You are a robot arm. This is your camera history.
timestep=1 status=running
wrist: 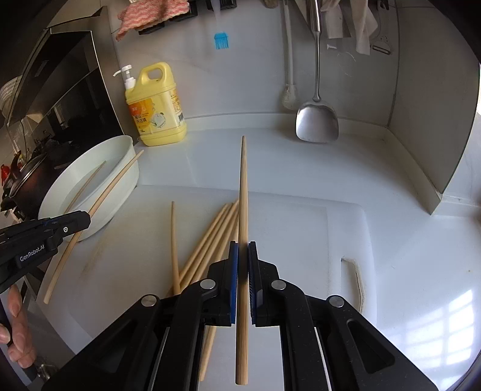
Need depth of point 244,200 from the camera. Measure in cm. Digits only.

15.6

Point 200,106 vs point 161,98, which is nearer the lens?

point 161,98

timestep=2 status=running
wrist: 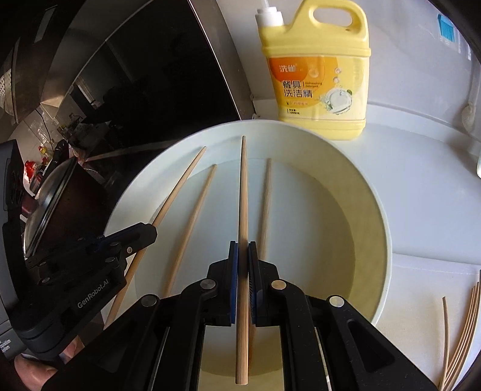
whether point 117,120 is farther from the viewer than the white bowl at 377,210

Yes.

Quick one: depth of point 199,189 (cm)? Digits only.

24.7

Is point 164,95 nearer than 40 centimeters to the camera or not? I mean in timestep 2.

Yes.

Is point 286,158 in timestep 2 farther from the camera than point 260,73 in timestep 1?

No.

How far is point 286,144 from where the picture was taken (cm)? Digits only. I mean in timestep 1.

38.1

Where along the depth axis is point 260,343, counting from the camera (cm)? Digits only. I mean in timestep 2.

12.4

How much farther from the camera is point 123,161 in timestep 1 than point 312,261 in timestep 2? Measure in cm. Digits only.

12.0

